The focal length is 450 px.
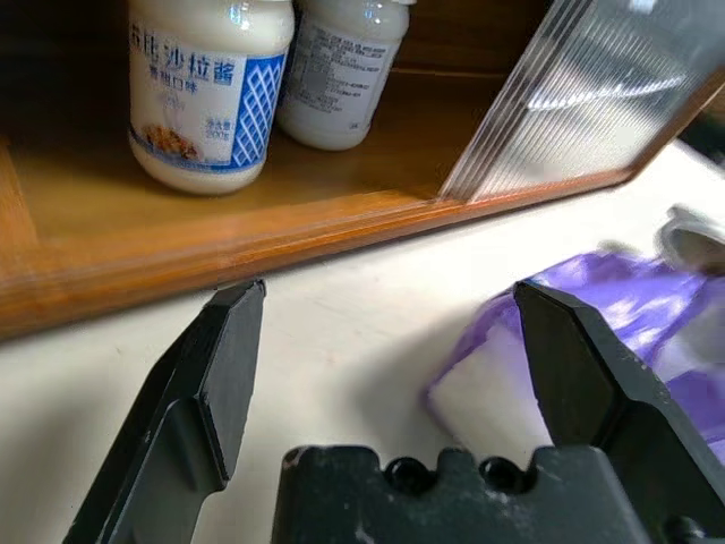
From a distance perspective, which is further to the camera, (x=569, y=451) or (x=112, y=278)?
(x=112, y=278)

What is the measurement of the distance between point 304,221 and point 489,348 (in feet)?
0.333

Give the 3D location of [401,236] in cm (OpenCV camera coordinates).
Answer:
(2.2, -2.1, 24.8)

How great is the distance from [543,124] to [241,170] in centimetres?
16.8

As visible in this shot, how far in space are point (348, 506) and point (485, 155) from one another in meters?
0.221

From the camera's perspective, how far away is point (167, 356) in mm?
76

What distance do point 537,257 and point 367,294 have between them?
123 mm

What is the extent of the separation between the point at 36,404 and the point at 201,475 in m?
0.086

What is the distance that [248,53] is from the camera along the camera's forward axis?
6.68 inches

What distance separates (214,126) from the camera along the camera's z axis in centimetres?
18.4

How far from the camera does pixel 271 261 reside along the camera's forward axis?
0.621 feet

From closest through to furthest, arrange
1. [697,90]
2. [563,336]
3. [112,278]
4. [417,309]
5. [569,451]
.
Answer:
[569,451]
[563,336]
[112,278]
[417,309]
[697,90]

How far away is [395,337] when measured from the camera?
0.196 m

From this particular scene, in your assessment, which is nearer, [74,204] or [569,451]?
[569,451]

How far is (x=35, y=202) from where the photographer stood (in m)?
0.166

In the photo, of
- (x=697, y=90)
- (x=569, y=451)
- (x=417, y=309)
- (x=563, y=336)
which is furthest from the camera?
(x=697, y=90)

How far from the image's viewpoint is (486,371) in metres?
0.159

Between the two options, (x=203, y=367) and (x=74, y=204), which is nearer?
(x=203, y=367)

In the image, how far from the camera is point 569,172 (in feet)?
1.067

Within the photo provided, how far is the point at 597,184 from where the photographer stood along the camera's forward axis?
0.361 meters

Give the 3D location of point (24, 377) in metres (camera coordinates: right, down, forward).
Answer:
(-0.101, 0.031, 0.133)

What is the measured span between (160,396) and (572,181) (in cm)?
34.0

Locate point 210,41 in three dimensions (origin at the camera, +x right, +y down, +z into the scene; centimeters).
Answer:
(-5.6, -8.6, 16.3)
